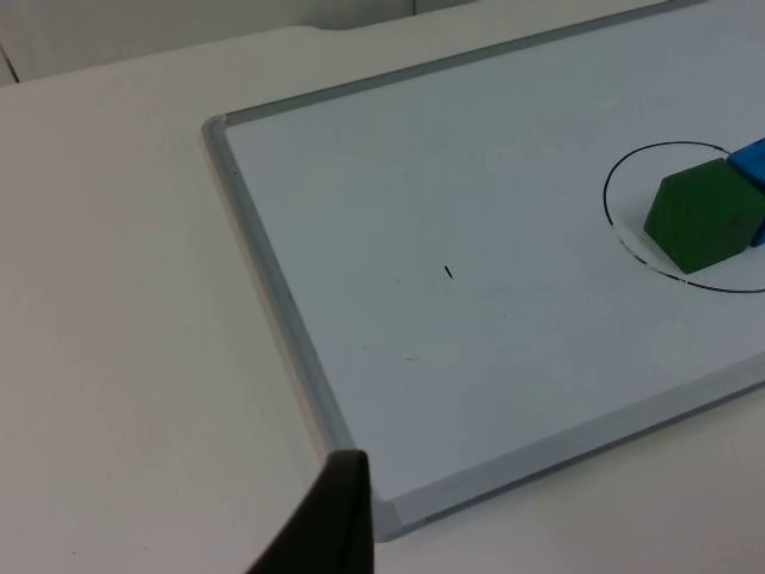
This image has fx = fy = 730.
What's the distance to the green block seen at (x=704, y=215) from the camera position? 47.1 cm.
